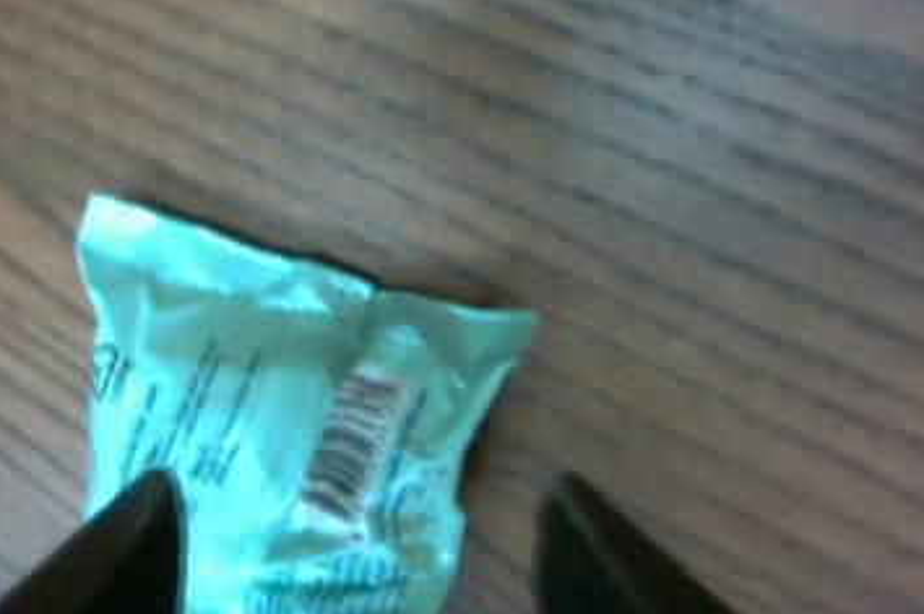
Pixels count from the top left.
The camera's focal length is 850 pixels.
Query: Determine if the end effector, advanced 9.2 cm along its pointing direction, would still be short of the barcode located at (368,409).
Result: No.
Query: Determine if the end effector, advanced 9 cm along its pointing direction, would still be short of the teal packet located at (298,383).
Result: No.
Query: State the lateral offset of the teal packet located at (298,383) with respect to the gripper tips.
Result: Left 1.0 cm.
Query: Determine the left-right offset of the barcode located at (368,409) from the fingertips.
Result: Right 0.2 cm.
